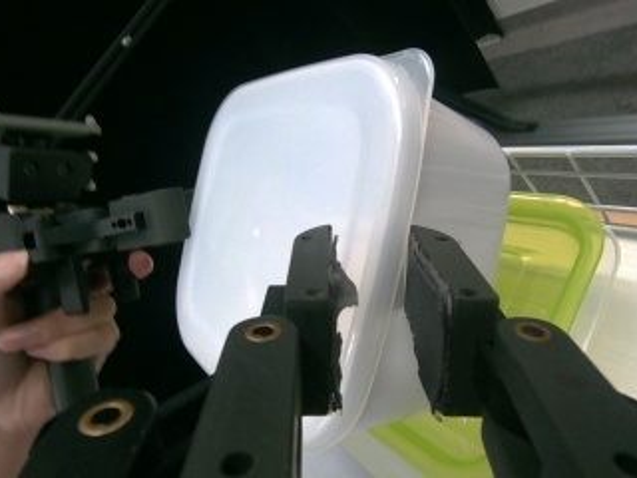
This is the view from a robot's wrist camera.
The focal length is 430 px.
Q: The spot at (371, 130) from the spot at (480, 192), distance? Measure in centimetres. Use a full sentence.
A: As the crow flies, the spot at (371, 130) to the spot at (480, 192) is 6.3 cm.
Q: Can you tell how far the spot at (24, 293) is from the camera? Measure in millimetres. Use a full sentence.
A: The range from the camera to the spot at (24, 293) is 230 mm.
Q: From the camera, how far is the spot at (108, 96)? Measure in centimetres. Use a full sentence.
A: The depth of the spot at (108, 96) is 103.3 cm.
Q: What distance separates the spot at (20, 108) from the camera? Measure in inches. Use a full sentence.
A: The distance from the camera to the spot at (20, 108) is 37.5 in.
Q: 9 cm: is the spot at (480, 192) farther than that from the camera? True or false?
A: true
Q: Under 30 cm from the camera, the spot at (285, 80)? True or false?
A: true
